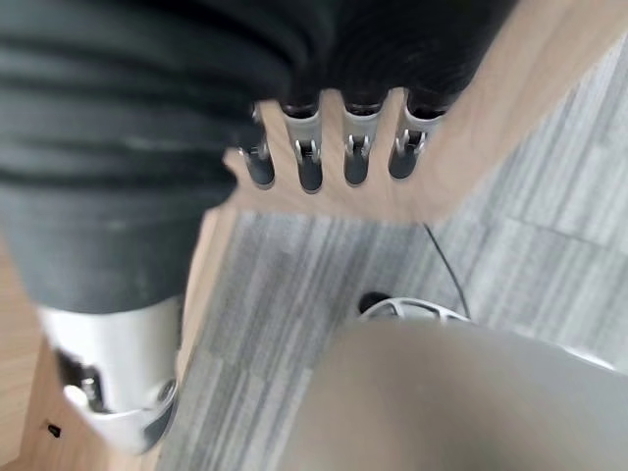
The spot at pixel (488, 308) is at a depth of 0.529 m.
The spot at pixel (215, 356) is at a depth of 0.667 m.
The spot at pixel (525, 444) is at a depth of 0.116 m.
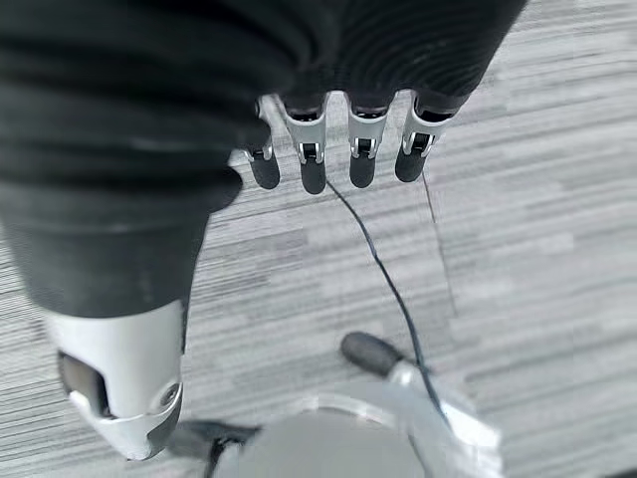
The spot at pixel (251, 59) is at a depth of 0.055 m.
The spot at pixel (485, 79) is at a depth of 0.586 m.
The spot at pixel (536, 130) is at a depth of 0.577 m.
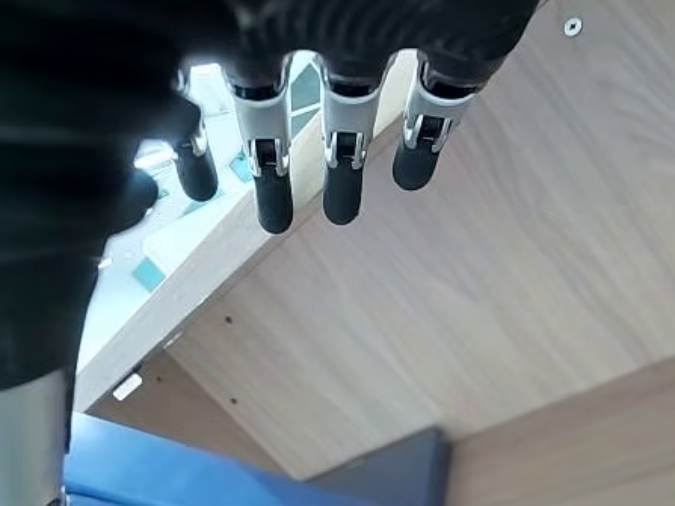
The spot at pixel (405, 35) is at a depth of 0.079 m.
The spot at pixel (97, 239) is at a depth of 0.071 m.
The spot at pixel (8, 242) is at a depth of 0.063 m.
